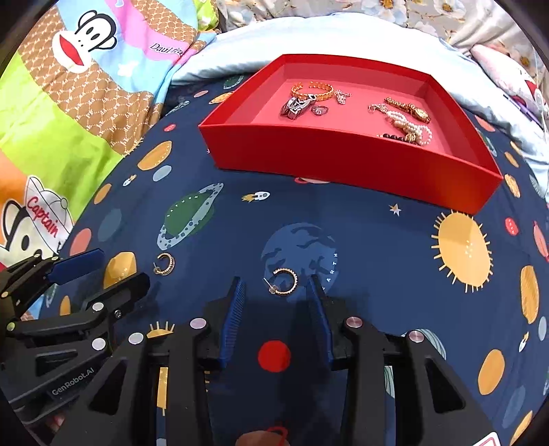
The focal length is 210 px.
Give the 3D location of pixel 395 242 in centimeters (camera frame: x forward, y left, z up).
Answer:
(12.9, -8.1, -0.8)

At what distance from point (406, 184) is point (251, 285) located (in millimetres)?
131

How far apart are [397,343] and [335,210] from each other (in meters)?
0.102

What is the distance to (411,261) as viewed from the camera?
120 millimetres

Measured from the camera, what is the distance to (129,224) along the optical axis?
17.6 cm

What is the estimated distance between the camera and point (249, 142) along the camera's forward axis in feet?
0.485

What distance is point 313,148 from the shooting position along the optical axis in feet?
0.443

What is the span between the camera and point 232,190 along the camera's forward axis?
6.78 inches

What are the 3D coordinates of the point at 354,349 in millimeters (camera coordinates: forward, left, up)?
(64, -28, -43)

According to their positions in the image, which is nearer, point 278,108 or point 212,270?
point 212,270

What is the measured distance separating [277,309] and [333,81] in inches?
13.05

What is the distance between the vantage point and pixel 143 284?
0.117 metres

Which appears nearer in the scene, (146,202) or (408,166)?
(408,166)

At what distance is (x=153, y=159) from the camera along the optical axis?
8.90 inches

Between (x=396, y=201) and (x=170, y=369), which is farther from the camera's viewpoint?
(x=396, y=201)

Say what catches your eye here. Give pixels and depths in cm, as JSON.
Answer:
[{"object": "space-print cloth", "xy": [213, 220], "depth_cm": 16.1}]

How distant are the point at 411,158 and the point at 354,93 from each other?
197mm

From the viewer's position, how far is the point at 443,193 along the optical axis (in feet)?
0.402
